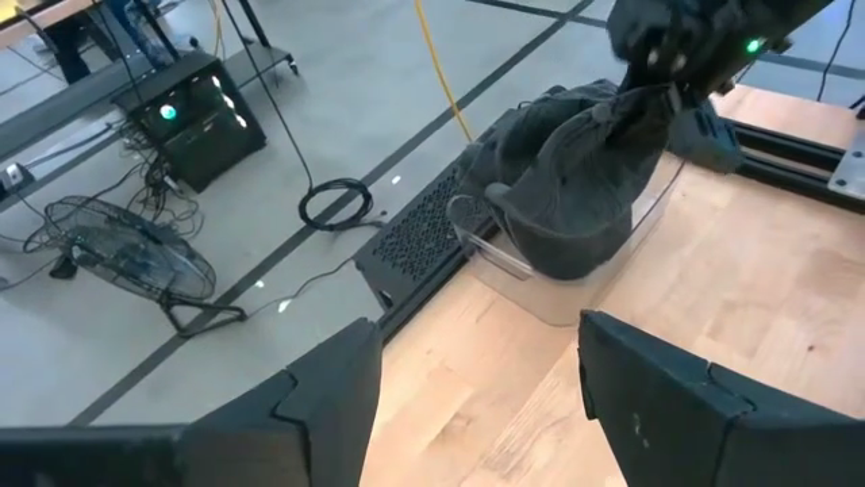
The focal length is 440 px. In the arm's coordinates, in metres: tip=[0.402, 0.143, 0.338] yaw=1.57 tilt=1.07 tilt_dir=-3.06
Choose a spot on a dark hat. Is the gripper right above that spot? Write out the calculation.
Dark hat: at (581, 176)
Spot straight below the gripper: below the picture
Gap right in the picture ≈ 0.096 m
Gap up in the picture ≈ 0.255 m
Picture right, in the arm's axes = (cos(yaw), sin(yaw)) = (cos(1.57), sin(1.57)) = (0.001, 1.000)
Picture up, in the arm's axes = (-sin(yaw), cos(yaw)) = (-1.000, 0.001)
Move = gap right · picture right + gap up · picture up = 0.096 · (0.001, 1.000) + 0.255 · (-1.000, 0.001) = (-0.255, 0.096) m
New position = tip + move = (0.402, 0.143) + (-0.255, 0.096) = (0.147, 0.239) m
Distance to move = √((-0.255)² + 0.096²) = 0.272 m
Lined up (within 0.02 m)? 0.272 ≥ 0.02, so no
